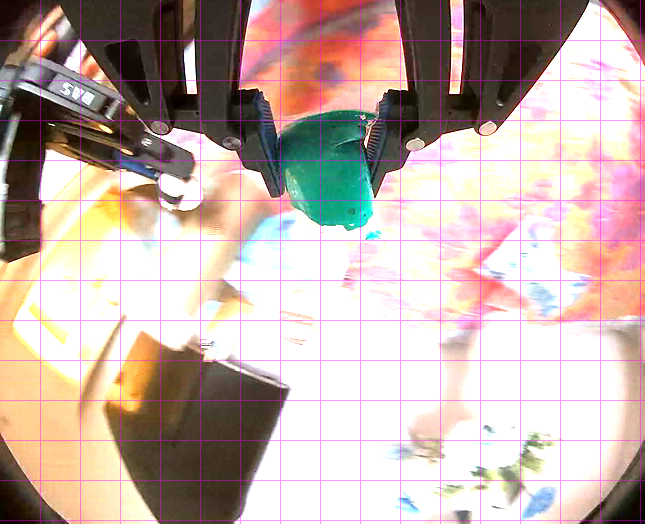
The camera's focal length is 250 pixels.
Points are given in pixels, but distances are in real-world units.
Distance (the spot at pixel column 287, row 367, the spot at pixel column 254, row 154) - 578 mm
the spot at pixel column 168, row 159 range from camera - 119 mm
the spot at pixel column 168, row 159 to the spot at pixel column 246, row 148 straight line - 79 mm
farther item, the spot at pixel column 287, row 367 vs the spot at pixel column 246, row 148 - The spot at pixel column 287, row 367
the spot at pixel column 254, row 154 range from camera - 82 mm
